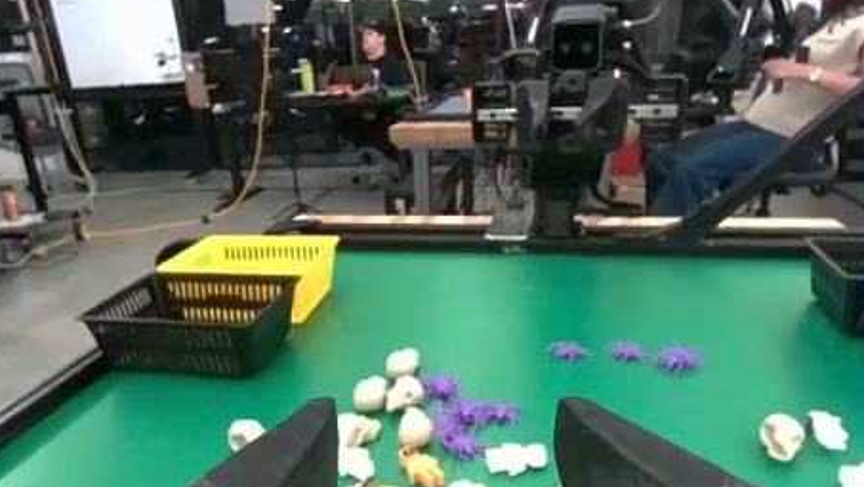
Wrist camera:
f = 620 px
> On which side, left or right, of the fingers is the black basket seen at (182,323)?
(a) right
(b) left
(b)
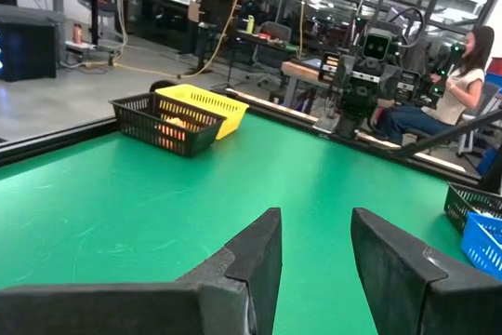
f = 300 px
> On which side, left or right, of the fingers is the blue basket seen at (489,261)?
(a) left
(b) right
(b)
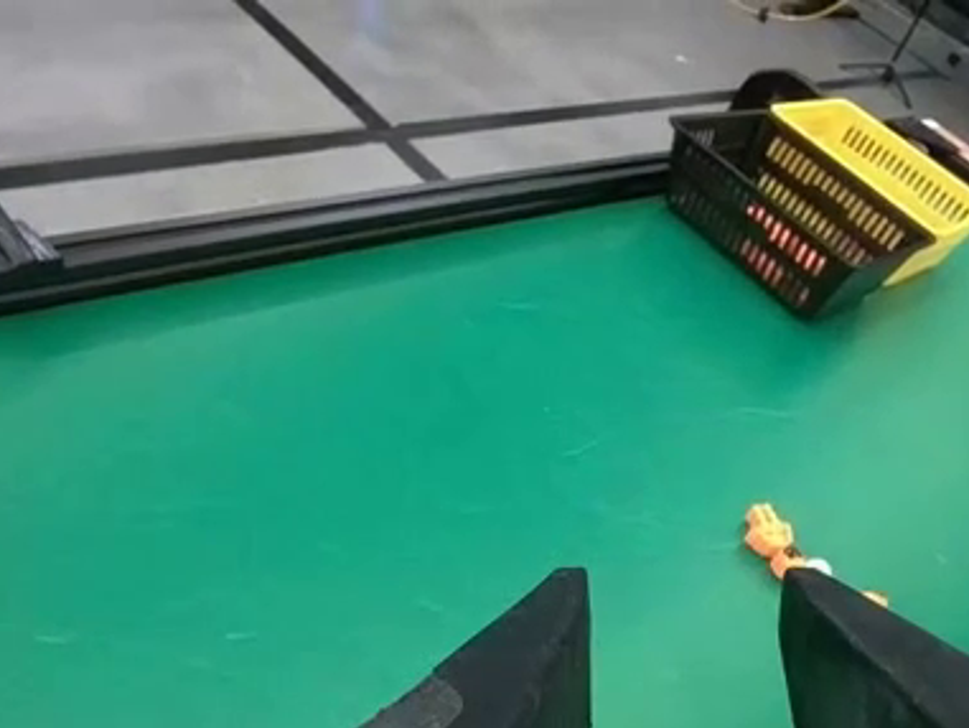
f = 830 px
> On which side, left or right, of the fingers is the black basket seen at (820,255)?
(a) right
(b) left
(a)
